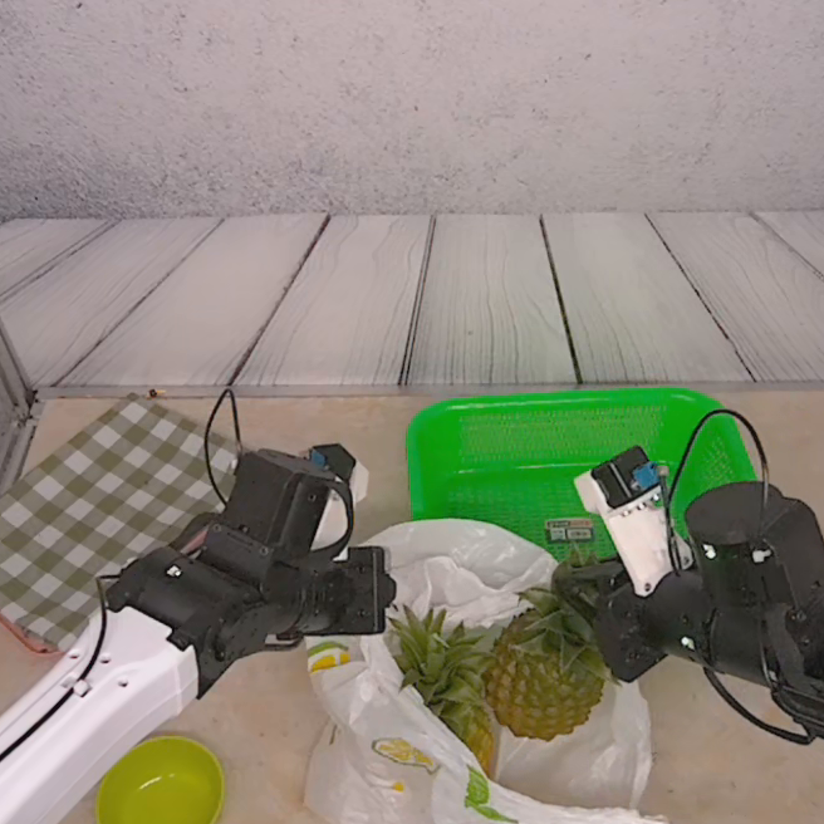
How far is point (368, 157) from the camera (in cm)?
103.1
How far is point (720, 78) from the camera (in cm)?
96.2
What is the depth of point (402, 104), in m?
0.98
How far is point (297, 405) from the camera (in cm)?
123.3
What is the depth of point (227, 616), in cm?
56.0
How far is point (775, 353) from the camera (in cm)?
124.4
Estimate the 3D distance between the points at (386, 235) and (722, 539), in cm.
68.3
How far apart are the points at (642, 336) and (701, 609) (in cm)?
68.3
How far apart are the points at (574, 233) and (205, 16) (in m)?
0.46
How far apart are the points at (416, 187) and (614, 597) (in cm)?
60.5
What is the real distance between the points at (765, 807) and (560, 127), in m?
0.71
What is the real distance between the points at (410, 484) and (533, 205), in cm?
35.0
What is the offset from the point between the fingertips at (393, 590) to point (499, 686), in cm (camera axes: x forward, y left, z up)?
-2.1, -8.8, -7.6
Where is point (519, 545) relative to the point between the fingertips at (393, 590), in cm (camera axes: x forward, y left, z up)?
6.6, -11.4, 3.2
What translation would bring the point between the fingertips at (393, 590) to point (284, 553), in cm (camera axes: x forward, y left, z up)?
-17.7, 6.8, 5.0
